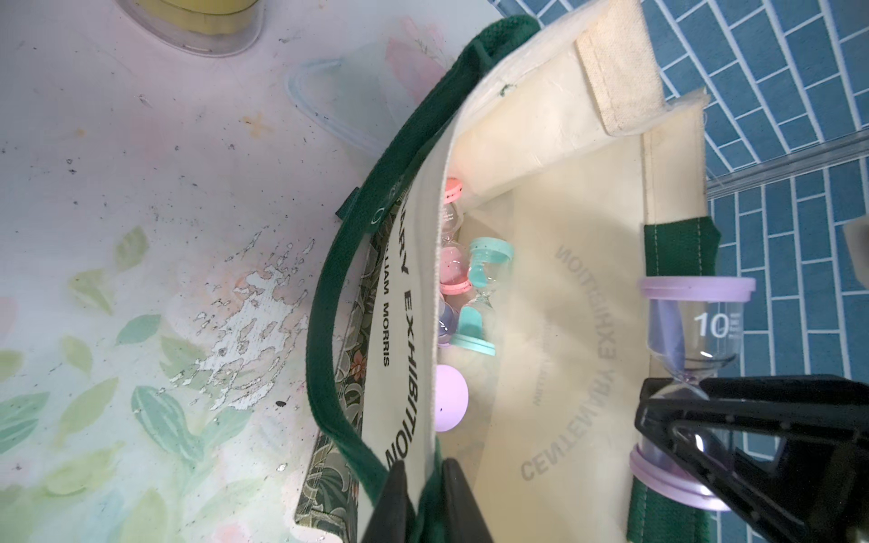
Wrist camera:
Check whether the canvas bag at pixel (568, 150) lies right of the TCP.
yep
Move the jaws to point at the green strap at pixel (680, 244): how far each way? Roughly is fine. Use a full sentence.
Getting the TCP in line with the green strap at pixel (680, 244) takes 15 cm to the right and 2 cm up.
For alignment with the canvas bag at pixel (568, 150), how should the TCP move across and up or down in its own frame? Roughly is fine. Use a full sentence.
To center the canvas bag at pixel (568, 150) on the tool axis, the gripper moves 9 cm to the right and 7 cm up.
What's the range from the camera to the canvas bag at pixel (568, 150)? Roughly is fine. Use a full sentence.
The camera is separated from the canvas bag at pixel (568, 150) by 19 cm.
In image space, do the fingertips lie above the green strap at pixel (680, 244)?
Nope.
